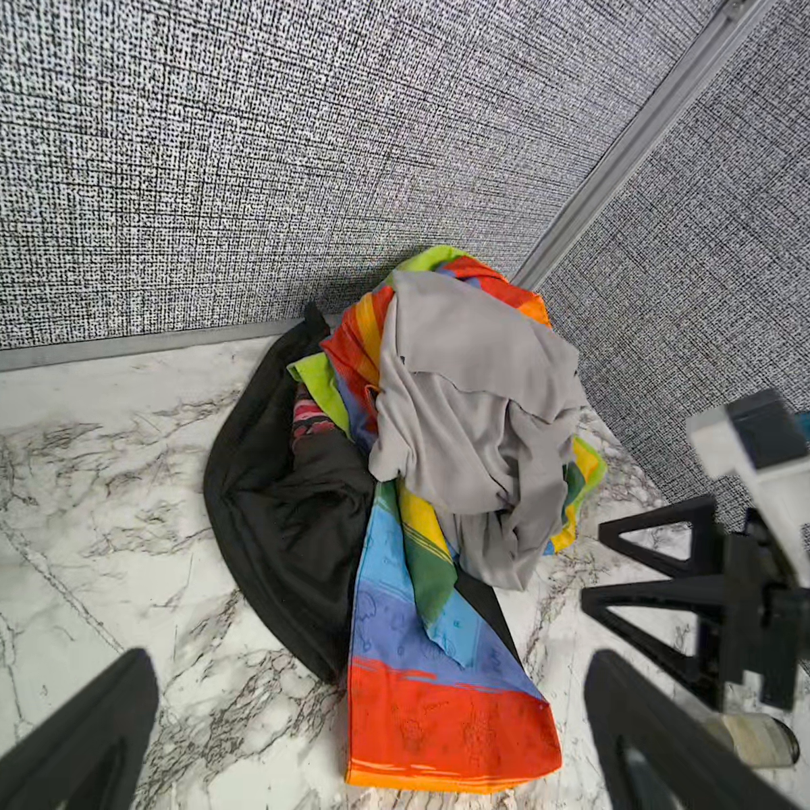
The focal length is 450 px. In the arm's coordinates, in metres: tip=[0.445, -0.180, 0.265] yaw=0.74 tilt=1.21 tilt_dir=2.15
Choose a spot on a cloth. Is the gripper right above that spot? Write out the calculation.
Cloth: at (479, 417)
Where the gripper would land: (192, 781)
Error right in the picture ≈ 0.160 m
Error up in the picture ≈ 0.220 m
Picture right, in the arm's axes = (cos(yaw), sin(yaw)) = (cos(0.74), sin(0.74)) = (0.738, 0.674)
Picture up, in the arm's axes = (-sin(yaw), cos(yaw)) = (-0.674, 0.738)
Move = error right · picture right + error up · picture up = 0.160 · (0.738, 0.674) + 0.220 · (-0.674, 0.738) = (-0.030, 0.270) m
Target = tip + move = (0.445, -0.180) + (-0.030, 0.270) = (0.415, 0.090) m
Length of the move = √((-0.030)² + 0.270²) = 0.272 m
Lined up (within 0.02 m)? 0.272 ≥ 0.02, so no
